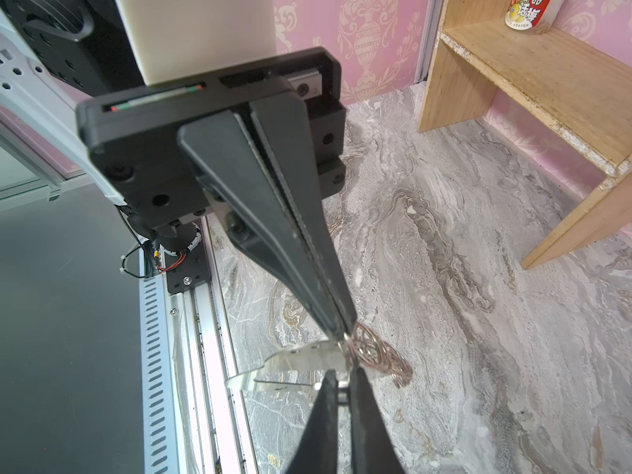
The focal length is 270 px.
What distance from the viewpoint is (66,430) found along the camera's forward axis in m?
0.404

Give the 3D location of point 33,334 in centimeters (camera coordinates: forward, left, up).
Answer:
(48.6, 45.4, -14.8)

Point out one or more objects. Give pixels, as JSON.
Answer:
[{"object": "keyring", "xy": [302, 358]}]

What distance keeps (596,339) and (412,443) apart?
0.319m

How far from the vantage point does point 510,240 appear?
0.469 m

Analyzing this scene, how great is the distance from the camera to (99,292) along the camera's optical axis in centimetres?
51.3

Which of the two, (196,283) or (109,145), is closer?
(109,145)

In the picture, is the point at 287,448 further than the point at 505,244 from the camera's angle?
No

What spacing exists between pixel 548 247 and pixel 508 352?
0.536 ft

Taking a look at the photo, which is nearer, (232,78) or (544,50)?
(232,78)

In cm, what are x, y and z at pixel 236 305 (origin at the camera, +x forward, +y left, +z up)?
(46.9, 13.1, -10.7)

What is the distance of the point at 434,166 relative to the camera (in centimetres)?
58.6

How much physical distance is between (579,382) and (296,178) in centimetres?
50.1

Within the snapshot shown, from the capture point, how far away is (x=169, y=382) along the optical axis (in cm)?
41.9

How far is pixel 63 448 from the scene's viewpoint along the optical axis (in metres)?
0.393

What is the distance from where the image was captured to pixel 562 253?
0.433 meters

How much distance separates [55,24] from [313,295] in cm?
22.3

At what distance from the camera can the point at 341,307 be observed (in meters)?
0.085
